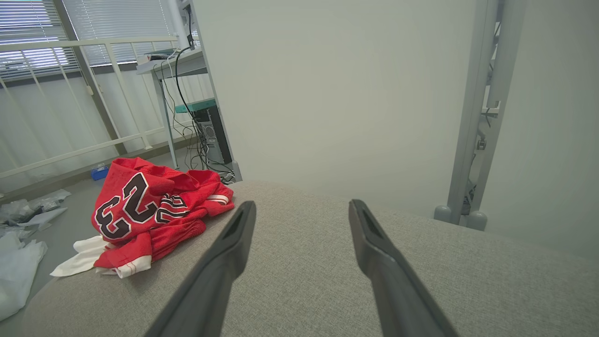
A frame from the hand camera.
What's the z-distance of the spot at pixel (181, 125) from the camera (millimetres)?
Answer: 2654 millimetres
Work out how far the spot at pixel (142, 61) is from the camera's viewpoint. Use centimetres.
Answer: 154.3 centimetres
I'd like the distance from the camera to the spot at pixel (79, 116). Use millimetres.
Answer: 2205 millimetres
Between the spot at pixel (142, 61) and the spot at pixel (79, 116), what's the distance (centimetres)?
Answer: 130.4 centimetres
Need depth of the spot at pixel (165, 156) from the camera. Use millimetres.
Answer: 2477 millimetres
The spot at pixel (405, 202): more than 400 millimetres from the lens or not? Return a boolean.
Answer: true
